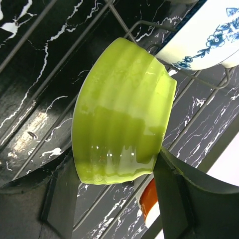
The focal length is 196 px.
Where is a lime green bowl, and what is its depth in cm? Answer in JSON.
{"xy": [122, 114], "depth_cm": 10.3}
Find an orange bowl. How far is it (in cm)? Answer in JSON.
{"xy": [150, 201], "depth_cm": 27.3}
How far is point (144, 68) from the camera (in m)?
0.116
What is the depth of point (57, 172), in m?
0.089
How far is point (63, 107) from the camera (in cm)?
19.4
